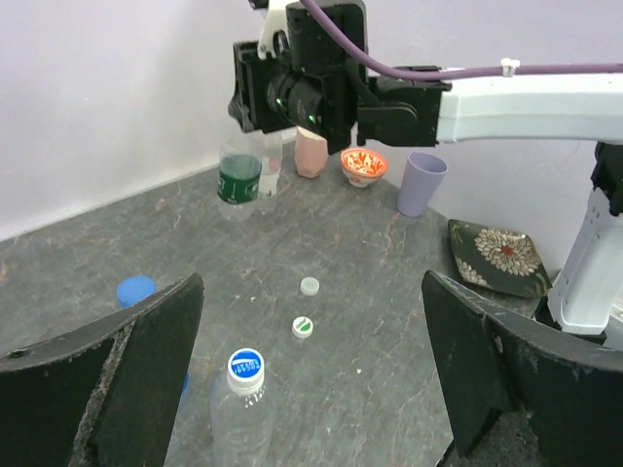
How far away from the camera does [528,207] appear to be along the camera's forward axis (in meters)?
0.812

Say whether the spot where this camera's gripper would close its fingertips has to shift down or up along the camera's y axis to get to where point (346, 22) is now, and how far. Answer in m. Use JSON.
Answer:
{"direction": "up", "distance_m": 0.196}

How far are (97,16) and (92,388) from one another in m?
0.694

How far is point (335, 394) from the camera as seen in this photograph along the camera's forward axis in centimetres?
52.6

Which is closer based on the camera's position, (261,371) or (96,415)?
(96,415)

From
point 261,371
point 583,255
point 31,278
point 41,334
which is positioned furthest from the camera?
point 31,278

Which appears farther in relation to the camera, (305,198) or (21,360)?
(305,198)

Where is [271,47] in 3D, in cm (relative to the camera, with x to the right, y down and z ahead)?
(-4.8, -19.7, 39.7)

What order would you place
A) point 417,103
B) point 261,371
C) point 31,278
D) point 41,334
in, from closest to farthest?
point 261,371, point 417,103, point 41,334, point 31,278

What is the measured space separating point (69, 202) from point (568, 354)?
2.673 ft

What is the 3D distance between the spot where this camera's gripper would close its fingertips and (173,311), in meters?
0.053

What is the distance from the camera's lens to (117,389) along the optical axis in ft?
0.278

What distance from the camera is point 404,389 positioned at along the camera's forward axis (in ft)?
1.800

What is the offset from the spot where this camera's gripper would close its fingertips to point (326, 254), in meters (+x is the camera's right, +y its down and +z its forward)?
(0.019, 0.019, 0.580)

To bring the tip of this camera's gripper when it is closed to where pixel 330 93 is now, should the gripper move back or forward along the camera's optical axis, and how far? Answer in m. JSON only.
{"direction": "forward", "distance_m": 0.199}

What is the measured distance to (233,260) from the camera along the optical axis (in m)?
0.679

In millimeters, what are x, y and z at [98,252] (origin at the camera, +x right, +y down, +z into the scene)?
(-371, 30, 642)

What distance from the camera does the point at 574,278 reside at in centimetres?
46.0

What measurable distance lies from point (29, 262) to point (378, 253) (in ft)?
1.972

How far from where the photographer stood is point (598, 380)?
0.058 meters

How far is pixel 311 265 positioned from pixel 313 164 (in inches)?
11.02

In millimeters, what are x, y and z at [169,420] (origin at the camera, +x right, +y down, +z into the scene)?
(-45, 57, 115)

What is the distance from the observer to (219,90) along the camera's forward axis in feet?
2.676

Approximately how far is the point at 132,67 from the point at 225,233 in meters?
0.332

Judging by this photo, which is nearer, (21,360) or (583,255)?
(21,360)

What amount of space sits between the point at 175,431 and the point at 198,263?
0.919 feet

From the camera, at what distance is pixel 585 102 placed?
1.046 feet
